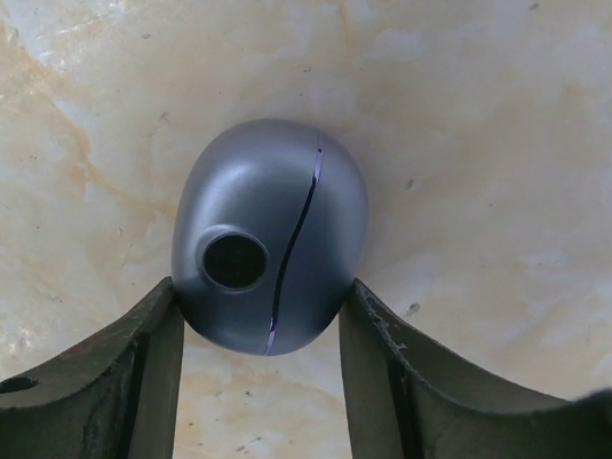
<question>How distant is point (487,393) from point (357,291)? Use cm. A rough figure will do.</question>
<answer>Approximately 6 cm</answer>
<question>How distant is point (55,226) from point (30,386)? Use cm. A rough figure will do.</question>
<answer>Approximately 8 cm</answer>
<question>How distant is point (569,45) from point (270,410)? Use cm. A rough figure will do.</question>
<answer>Approximately 15 cm</answer>
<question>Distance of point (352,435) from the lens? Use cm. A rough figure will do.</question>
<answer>Approximately 12 cm</answer>
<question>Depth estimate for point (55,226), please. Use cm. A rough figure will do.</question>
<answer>Approximately 14 cm</answer>
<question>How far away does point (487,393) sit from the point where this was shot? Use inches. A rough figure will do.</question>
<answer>Approximately 3 in</answer>
